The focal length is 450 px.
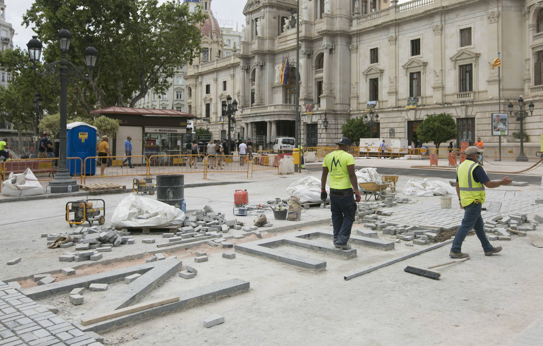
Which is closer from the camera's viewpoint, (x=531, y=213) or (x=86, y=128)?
(x=531, y=213)

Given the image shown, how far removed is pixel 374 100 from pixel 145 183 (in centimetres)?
3832

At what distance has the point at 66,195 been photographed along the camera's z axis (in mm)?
14352

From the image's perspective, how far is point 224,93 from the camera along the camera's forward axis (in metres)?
71.0

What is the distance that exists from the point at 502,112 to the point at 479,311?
36.8 m

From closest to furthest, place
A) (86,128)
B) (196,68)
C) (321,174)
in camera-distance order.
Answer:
(86,128) → (321,174) → (196,68)

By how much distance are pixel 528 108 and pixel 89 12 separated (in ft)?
110

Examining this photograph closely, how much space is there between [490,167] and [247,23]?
44049 mm

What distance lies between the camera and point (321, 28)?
51062 mm

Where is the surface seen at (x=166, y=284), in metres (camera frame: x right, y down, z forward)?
(-1.35, 1.44, 5.73)

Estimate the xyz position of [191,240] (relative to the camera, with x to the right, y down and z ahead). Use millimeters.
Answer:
(-1437, 1209, 8047)

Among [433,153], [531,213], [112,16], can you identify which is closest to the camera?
[531,213]

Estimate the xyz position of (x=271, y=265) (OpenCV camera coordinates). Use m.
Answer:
(0.00, 1.38, 6.69)

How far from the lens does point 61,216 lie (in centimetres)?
1093

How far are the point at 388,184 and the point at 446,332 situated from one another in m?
9.49

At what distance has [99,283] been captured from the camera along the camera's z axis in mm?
5660

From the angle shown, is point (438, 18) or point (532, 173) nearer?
point (532, 173)

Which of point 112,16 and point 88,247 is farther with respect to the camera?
point 112,16

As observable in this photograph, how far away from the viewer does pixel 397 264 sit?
6695mm

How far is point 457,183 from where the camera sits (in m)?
7.24

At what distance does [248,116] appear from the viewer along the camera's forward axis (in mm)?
60000

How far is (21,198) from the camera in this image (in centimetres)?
1355

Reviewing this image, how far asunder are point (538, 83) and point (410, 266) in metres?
36.5
